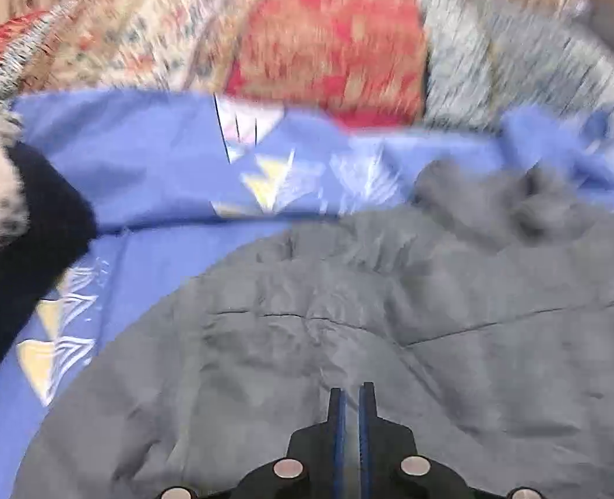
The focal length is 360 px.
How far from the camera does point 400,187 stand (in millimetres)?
329

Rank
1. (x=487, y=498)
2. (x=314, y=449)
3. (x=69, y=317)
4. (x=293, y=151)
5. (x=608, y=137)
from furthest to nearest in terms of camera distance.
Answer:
(x=608, y=137), (x=293, y=151), (x=69, y=317), (x=314, y=449), (x=487, y=498)

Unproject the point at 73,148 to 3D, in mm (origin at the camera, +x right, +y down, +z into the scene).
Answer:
(-275, -129, 346)

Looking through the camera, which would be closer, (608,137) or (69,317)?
(69,317)

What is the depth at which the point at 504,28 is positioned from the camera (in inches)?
16.20

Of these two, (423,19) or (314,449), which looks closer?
(314,449)

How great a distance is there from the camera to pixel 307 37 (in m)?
0.389

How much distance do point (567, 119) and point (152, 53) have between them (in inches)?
22.53

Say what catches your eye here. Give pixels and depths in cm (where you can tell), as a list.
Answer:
- blue patterned bedsheet (144,186): 32.0 cm
- large grey quilted jacket (465,332)

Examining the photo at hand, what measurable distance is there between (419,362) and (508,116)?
36.2 cm

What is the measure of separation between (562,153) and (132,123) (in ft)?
1.629

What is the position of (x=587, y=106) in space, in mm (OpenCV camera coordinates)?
(419, -250, 401)

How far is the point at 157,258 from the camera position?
28.2 cm

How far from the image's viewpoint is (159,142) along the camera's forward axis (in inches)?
13.67

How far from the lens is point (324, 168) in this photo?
342 millimetres

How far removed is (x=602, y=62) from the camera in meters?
0.416

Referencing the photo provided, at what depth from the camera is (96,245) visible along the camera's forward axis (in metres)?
0.301

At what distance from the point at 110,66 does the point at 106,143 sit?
0.432ft
